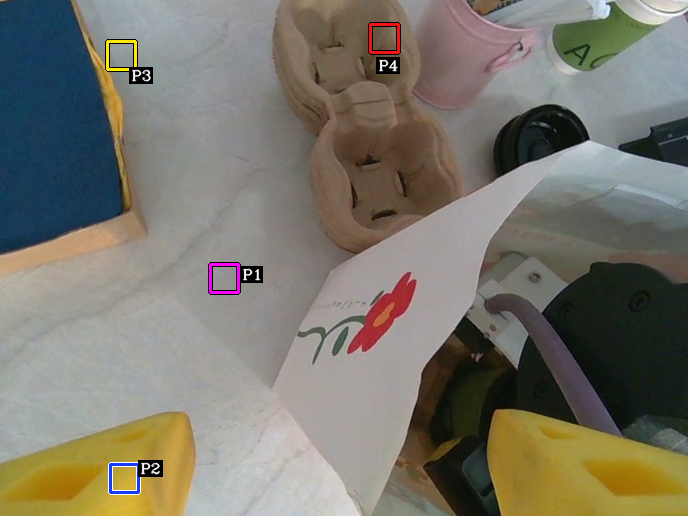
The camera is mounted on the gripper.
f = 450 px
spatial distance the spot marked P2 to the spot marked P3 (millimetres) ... 418
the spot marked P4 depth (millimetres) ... 368
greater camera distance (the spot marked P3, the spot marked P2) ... spot marked P3
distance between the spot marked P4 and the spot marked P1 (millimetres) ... 234
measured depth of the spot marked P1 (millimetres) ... 365
